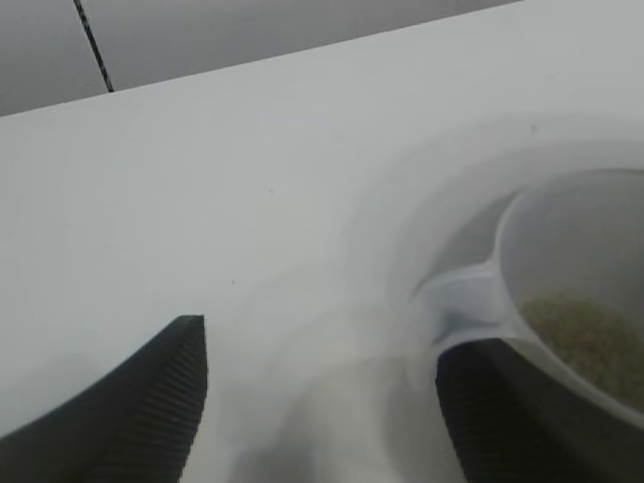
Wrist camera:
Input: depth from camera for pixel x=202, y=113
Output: 31.0 centimeters.
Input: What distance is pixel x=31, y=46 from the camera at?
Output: 35.5 centimeters from the camera.
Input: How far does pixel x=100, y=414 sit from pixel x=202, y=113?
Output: 25.4 centimeters
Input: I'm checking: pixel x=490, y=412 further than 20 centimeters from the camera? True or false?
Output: false
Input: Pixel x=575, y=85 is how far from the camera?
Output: That's 31.7 centimeters.
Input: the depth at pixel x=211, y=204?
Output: It's about 25.2 centimeters away.
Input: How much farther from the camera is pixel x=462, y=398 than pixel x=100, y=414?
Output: 2.9 centimeters, approximately.
